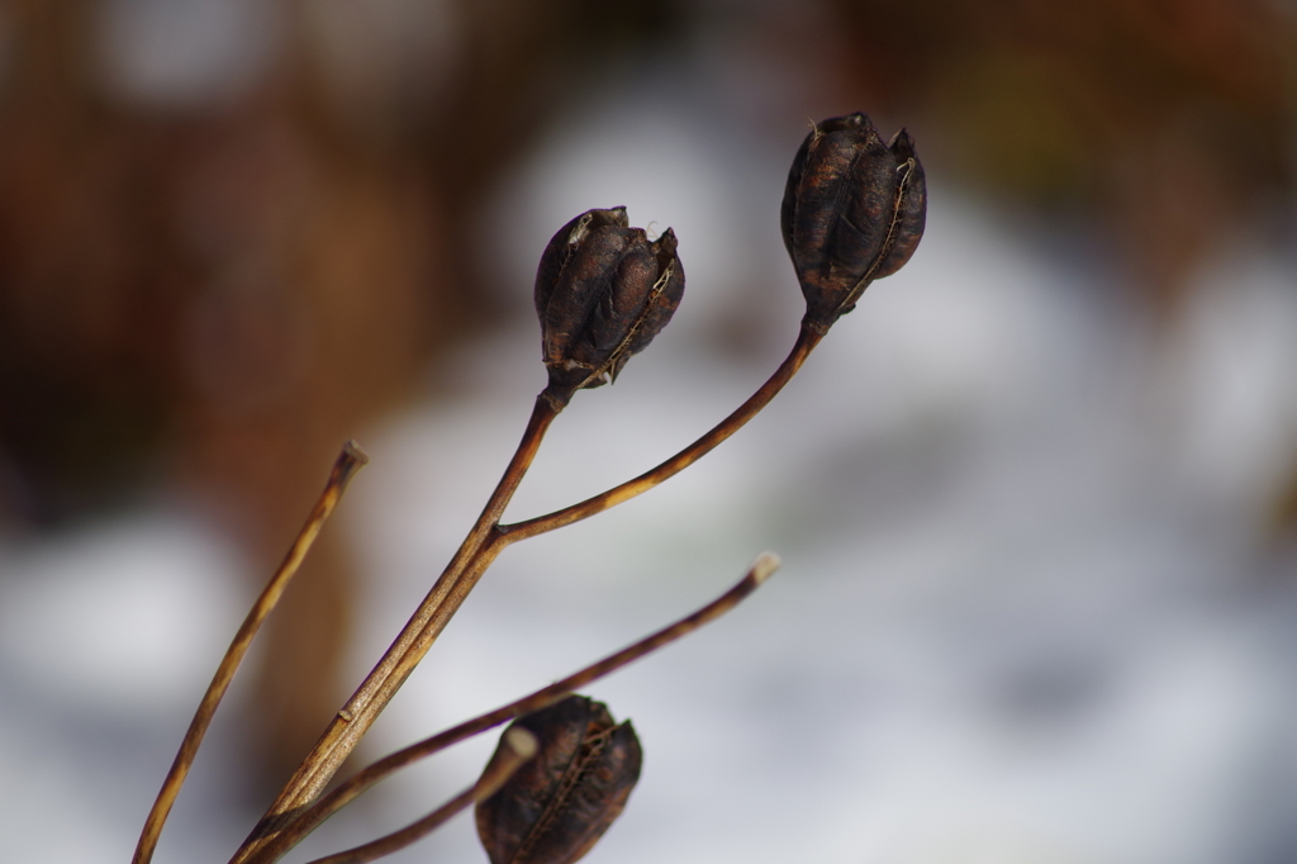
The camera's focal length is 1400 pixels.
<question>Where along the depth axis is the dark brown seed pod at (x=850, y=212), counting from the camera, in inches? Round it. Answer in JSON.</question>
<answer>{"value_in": 5}</answer>
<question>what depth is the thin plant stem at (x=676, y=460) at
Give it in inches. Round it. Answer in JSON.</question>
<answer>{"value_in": 5}</answer>
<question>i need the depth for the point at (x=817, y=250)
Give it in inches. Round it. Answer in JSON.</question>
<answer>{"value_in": 5}</answer>
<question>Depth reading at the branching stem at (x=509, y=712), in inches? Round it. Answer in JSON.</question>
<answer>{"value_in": 4}</answer>
